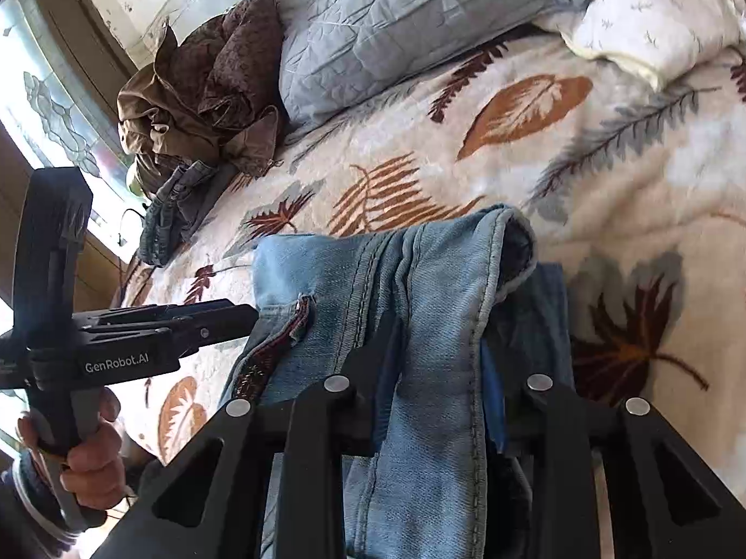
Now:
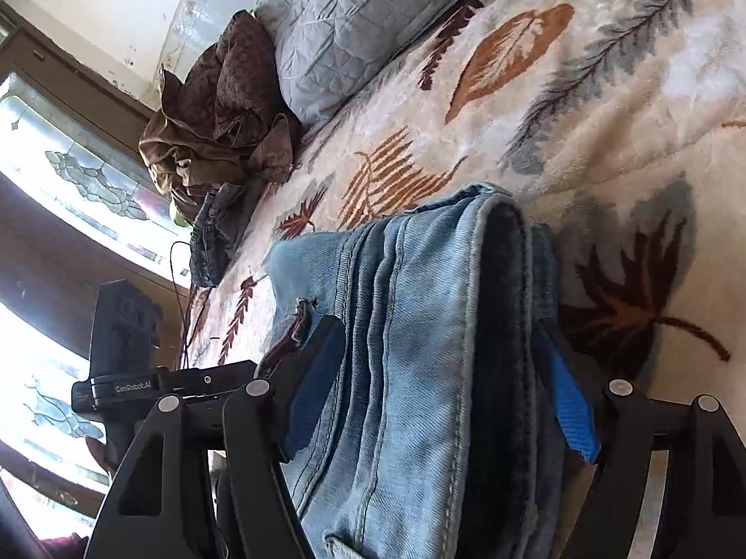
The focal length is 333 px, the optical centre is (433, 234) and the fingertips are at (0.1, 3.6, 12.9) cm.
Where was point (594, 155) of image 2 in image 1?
[606, 218]
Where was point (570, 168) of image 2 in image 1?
[588, 224]
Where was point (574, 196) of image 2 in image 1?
[590, 248]
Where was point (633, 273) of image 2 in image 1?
[634, 319]
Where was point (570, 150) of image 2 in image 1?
[588, 209]
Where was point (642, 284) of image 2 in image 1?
[640, 328]
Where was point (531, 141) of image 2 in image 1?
[555, 194]
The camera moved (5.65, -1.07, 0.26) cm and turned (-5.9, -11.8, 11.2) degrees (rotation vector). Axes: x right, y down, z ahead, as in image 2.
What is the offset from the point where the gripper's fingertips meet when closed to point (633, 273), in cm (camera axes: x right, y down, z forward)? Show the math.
Match in image 1: (634, 319)
Lens distortion: too large to triangulate
Depth ≈ 12.8 cm
Right of the camera ≈ 8.9 cm
Down from the camera ≈ 1.8 cm
From the fingertips = (right, down, depth) - fingertips = (8.9, 1.8, 12.8) - (0.1, 3.6, 12.9) = (8.8, -1.8, -0.1) cm
Between the fingers? no
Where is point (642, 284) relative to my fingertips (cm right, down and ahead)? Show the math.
Match in image 1: (640, 328)
Lens distortion: too large to triangulate
Depth ≈ 12.4 cm
Right of the camera ≈ 9.1 cm
Down from the camera ≈ 2.2 cm
From the fingertips = (right, down, depth) - fingertips = (9.1, 2.2, 12.4) - (0.1, 3.6, 12.9) = (9.0, -1.4, -0.5) cm
Between the fingers? no
